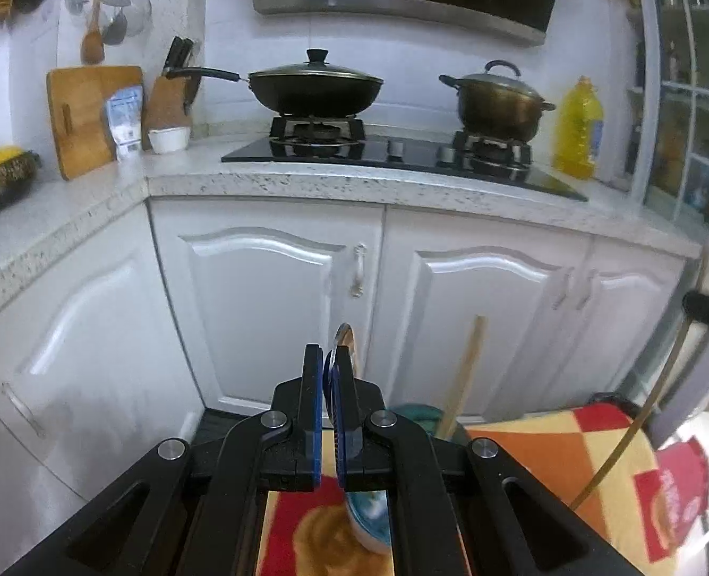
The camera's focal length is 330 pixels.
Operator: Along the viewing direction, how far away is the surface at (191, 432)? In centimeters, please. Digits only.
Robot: 78.6
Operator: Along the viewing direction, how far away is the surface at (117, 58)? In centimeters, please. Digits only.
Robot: 57.0
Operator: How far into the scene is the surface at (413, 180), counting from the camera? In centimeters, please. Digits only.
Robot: 49.0
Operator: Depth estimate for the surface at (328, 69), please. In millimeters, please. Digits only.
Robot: 569
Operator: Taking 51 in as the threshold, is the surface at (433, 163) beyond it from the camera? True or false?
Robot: false
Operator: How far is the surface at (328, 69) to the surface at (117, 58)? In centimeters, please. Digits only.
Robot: 64.6
